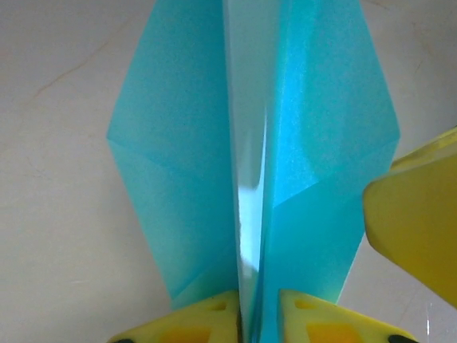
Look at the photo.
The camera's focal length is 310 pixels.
- depth of the light-blue paper seen at [273, 81]
- About 104mm.
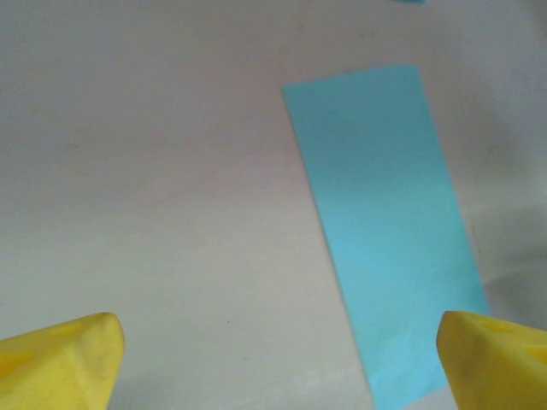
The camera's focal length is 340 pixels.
- depth of the plain light-blue paper sheet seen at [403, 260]
- About 208mm.
